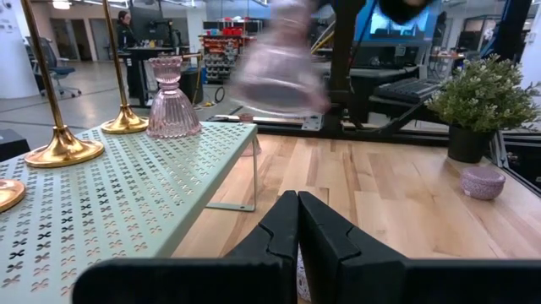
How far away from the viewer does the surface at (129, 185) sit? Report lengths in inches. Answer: 9.2
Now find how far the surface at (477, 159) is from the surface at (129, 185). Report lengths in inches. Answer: 27.7
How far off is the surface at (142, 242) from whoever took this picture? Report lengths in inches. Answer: 6.7
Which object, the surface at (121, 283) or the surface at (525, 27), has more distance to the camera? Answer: surface at (525, 27)
